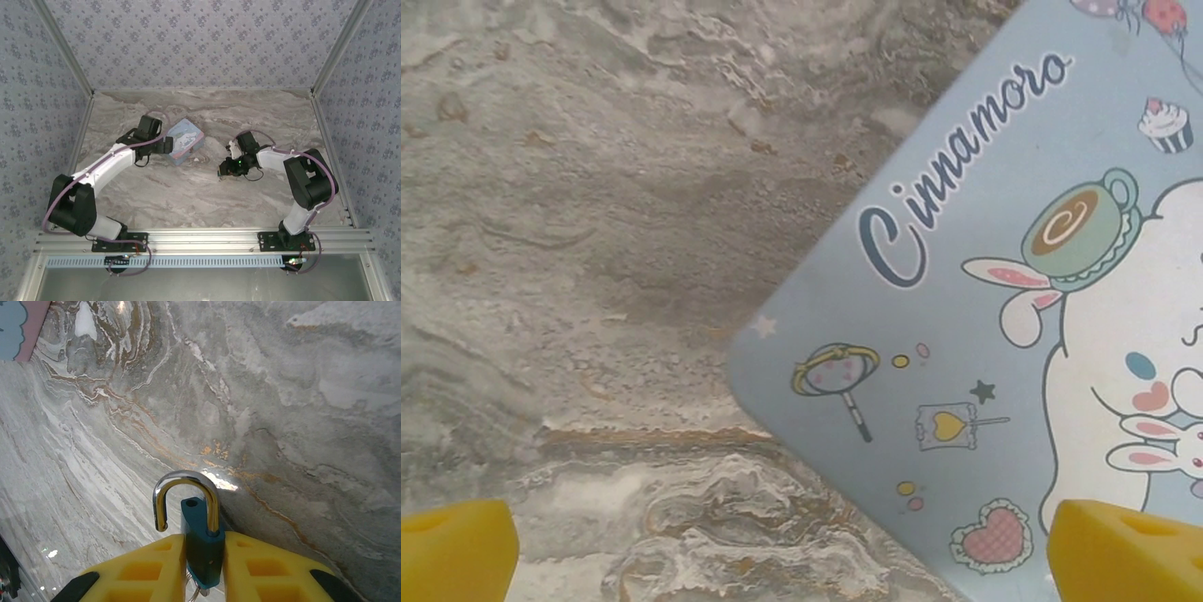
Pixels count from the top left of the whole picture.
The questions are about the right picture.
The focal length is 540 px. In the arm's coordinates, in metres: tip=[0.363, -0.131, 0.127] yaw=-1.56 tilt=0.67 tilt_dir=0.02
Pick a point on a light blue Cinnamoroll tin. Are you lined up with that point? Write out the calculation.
Light blue Cinnamoroll tin: pixel (984, 342)
Spot straight below the gripper: (784, 487)
Error right in the picture ≈ 0.051 m
Error up in the picture ≈ 0.039 m
Picture right, in the arm's axes = (cos(yaw), sin(yaw)) = (cos(-1.56), sin(-1.56)) = (0.011, -1.000)
Picture up, in the arm's axes = (-sin(yaw), cos(yaw)) = (1.000, 0.011)
Move = error right · picture right + error up · picture up = 0.051 · (0.011, -1.000) + 0.039 · (1.000, 0.011) = (0.040, -0.051) m
Target = tip + move = (0.363, -0.131) + (0.040, -0.051) = (0.403, -0.182) m
Distance to move = √(0.040² + (-0.051)²) = 0.065 m
Lined up (within 0.02 m)? 0.065 ≥ 0.02, so no
